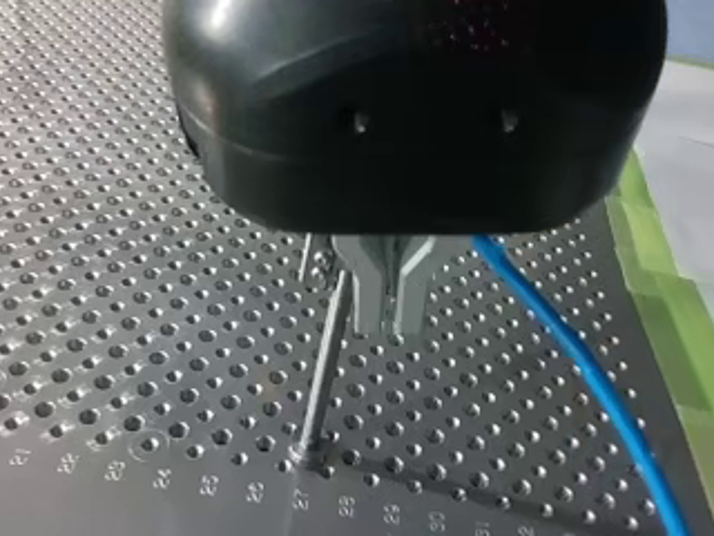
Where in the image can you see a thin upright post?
(324,369)

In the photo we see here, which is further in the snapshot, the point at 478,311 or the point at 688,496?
the point at 478,311

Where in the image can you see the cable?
[587,367]

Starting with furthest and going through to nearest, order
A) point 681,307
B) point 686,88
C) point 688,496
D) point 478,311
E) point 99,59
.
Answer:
point 686,88, point 99,59, point 681,307, point 478,311, point 688,496

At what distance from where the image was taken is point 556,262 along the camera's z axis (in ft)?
1.493

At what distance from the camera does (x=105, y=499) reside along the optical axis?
0.273 m

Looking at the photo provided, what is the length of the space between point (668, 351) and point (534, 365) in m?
0.088

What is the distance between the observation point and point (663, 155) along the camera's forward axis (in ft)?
2.012

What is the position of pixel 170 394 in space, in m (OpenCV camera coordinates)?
(-0.089, 0.060, 0.319)

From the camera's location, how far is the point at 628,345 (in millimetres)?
404

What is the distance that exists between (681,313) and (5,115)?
1.555 feet

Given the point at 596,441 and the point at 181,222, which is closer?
the point at 596,441

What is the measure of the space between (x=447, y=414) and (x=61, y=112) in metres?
0.352

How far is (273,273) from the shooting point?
0.398 metres

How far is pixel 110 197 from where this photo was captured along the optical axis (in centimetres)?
42.5

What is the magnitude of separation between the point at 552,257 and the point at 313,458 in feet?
0.773

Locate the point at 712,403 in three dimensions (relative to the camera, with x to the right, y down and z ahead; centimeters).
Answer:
(19.7, 7.5, 38.0)

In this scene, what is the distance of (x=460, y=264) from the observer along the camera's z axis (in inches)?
17.18

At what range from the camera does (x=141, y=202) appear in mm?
427
